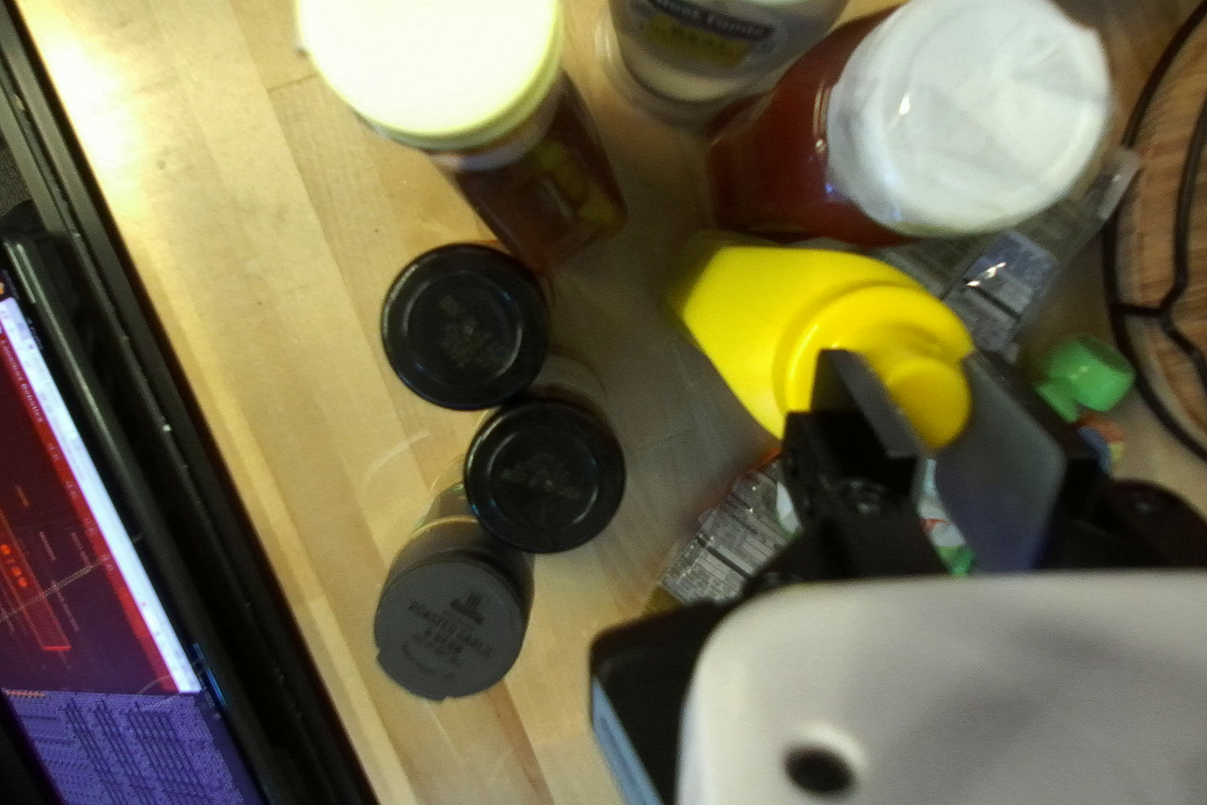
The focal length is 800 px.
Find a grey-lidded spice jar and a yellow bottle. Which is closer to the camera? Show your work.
Grey-lidded spice jar: at (454, 607), depth ≈ 21.7 cm
Yellow bottle: at (772, 303), depth ≈ 18.5 cm
Comparison: 18.5 < 21.7
Closer to the camera: yellow bottle
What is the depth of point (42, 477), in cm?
32.2
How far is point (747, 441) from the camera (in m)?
0.328
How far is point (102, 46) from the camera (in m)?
0.289
